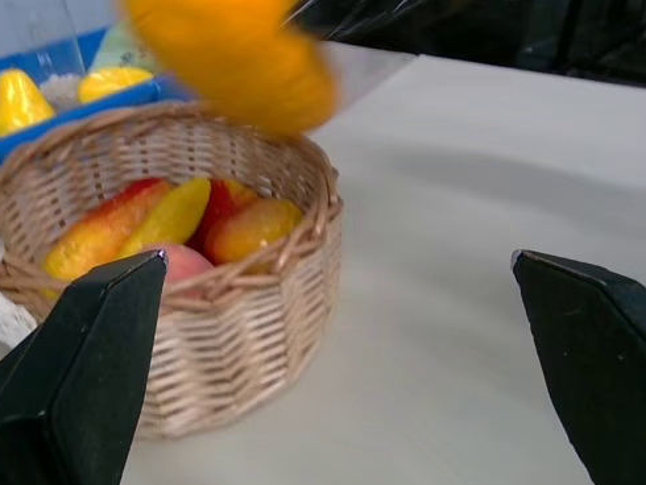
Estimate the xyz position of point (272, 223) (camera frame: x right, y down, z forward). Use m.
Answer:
(-0.030, -0.011, 0.300)

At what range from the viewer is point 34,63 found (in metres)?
0.59

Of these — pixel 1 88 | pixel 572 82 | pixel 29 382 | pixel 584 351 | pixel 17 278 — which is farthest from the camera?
pixel 572 82

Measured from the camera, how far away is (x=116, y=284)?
0.08 meters

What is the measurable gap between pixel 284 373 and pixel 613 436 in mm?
217

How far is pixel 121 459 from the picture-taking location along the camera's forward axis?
0.07 metres

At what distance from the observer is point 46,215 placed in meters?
0.32

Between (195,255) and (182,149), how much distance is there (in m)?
0.11

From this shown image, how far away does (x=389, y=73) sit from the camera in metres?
0.71

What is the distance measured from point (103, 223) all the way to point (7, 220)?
54 mm

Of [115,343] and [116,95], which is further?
[116,95]

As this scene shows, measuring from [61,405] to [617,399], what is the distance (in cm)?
7.2

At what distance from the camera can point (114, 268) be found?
0.280ft

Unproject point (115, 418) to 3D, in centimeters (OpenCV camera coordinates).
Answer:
(-3.0, 2.5, 7.3)

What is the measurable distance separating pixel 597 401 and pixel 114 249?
295 mm

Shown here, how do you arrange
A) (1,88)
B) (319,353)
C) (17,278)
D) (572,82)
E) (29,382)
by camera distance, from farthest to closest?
(572,82) → (1,88) → (319,353) → (17,278) → (29,382)

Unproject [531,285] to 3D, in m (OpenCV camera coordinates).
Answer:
(0.038, 0.008, 0.098)

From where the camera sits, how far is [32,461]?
0.191ft

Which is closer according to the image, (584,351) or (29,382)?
(29,382)

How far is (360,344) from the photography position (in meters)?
0.32

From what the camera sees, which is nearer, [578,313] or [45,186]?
[578,313]

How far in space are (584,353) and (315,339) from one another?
226mm

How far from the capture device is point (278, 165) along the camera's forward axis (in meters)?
0.35
